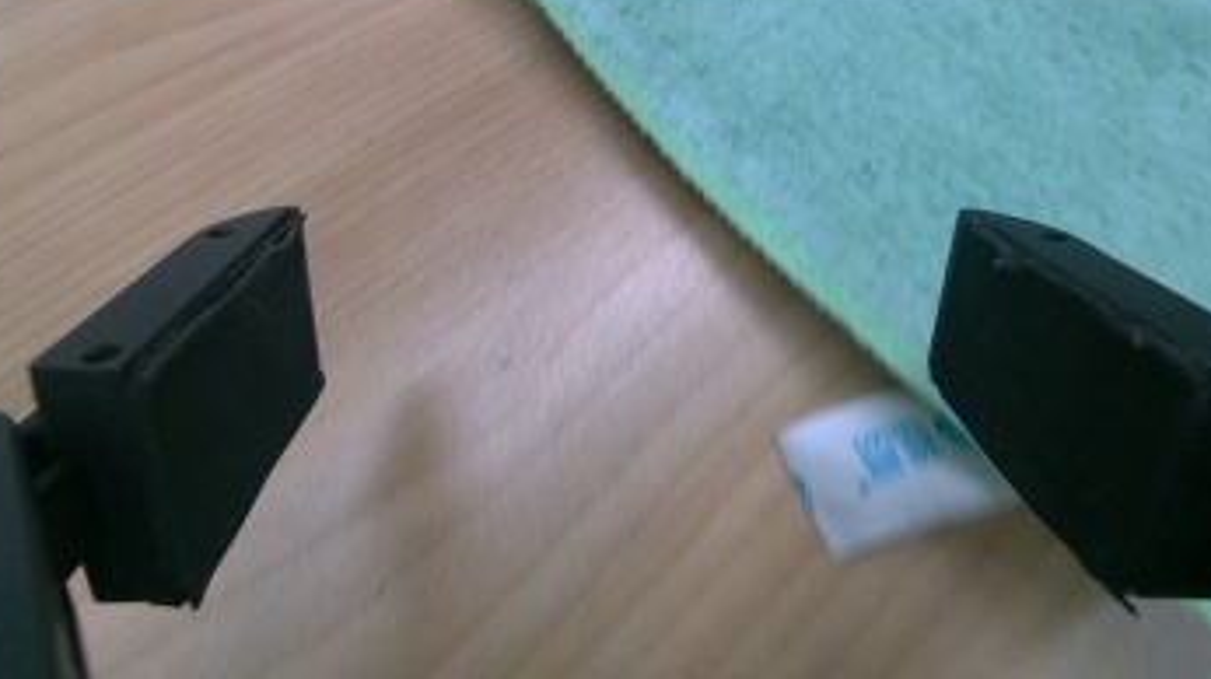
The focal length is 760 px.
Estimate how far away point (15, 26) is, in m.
0.161
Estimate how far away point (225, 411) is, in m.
0.077
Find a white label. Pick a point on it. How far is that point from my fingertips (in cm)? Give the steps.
Where the fingertips would meet: at (645, 272), depth ~ 11.2 cm
White label: at (887, 470), depth ~ 12.1 cm
Ahead = object depth - fingertip depth = 12.1 - 11.2 = 0.9 cm
Right of the fingertips ~ 4.0 cm
Down from the fingertips ~ 3.2 cm
Distance = sqrt(ahead**2 + right**2 + down**2) = sqrt(0.9**2 + 4.0**2 + 3.2**2) = 5.2 cm
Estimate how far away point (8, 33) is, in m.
0.161
